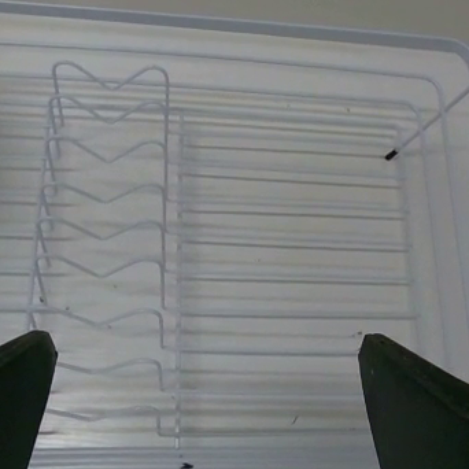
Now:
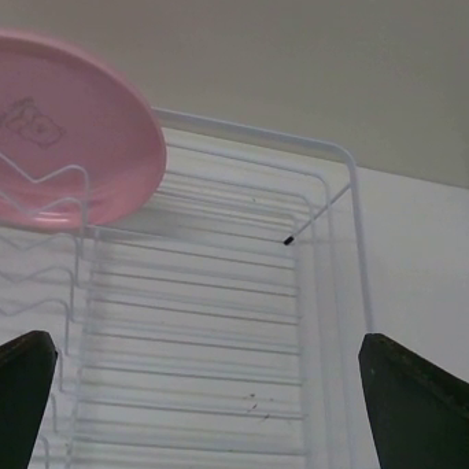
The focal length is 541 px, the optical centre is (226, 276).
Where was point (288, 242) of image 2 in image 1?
[391, 156]
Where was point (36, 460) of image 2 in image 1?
[146, 415]
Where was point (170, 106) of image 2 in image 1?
[247, 8]
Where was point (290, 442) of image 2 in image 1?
hidden
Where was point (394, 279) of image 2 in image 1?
out of view
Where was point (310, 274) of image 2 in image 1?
[418, 193]
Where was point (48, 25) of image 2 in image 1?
out of view
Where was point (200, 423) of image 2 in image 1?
[308, 367]
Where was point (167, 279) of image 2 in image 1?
[260, 212]
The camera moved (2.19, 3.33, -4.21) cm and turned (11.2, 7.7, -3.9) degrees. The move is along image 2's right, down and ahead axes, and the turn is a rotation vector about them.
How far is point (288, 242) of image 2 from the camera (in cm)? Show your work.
In image 1: (391, 156)
Lens distortion: small
Without the rotation = (391, 156) rotated by (-11.2, -7.7, 3.9) degrees = (315, 274)
Disparity in y = 274 - 242 = 32 px
Pixels from centre = 274 - 276 = -2 px
Depth = (focal length · move down - pixels from centre · move ahead) / disparity = (541 · 3.33 - (-2) · (-4.21)) / 32 = (1801.53 - 8.42) / 32 = 1793.11 / 32 = 56.0 cm
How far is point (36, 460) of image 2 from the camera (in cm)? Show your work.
In image 1: (146, 415)
Lens distortion: small
Without the rotation = (146, 415) rotated by (-11.2, -7.7, 3.9) degrees = (46, 533)
Disparity in y = 533 - 460 = 73 px
Pixels from centre = 533 - 276 = 257 px
Depth = (focal length · move down - pixels from centre · move ahead) / disparity = (541 · 3.33 - 257 · (-4.21)) / 73 = (1801.53 - (-1081.97)) / 73 = 2883.5 / 73 = 39.5 cm
